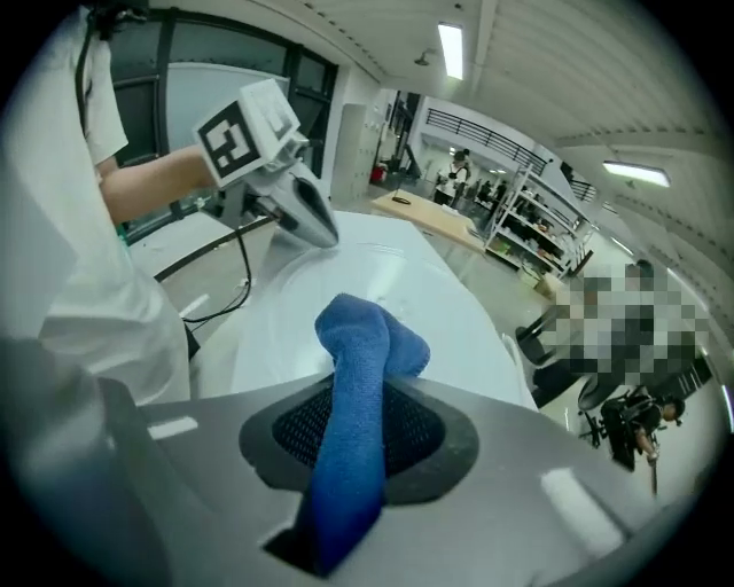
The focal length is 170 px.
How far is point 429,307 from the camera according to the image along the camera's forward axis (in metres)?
0.190

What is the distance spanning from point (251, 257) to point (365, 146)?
2631mm

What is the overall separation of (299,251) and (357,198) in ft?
11.781

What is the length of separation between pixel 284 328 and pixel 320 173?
11.892 feet

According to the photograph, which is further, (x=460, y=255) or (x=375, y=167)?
(x=375, y=167)

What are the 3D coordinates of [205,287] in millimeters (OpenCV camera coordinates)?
(-1466, -5, 1241)

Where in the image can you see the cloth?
(357, 380)

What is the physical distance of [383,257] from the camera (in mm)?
254

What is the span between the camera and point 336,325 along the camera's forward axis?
102mm

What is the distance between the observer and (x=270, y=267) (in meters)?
0.193

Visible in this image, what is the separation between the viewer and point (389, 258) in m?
0.255

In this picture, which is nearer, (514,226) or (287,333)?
(287,333)

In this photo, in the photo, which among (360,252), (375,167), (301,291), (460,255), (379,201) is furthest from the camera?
(375,167)

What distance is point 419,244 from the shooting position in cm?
33.7

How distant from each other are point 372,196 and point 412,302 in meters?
4.044

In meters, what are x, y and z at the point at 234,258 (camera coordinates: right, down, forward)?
(-1.385, -0.308, 1.544)

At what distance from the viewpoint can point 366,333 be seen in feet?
0.317

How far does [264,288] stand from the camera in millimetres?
172
